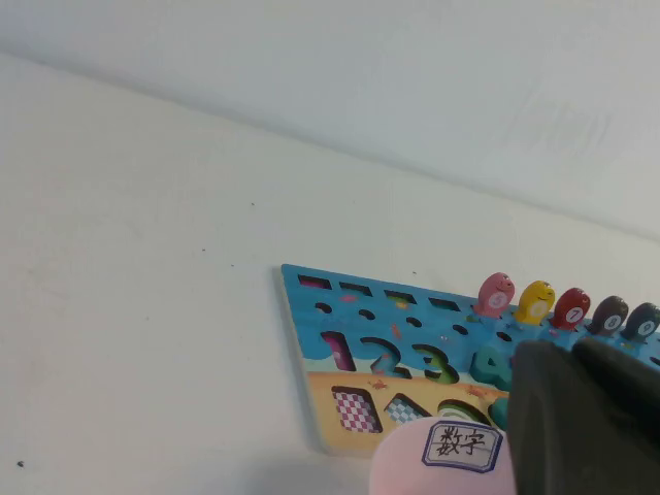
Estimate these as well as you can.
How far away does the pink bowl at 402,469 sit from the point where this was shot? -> The pink bowl at 402,469 lies at roughly 29.4 cm from the camera.
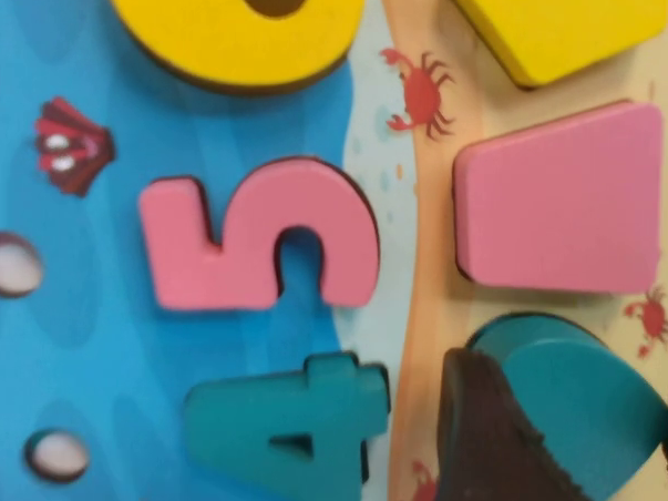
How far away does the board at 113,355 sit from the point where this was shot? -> The board at 113,355 lies at roughly 12.0 cm from the camera.
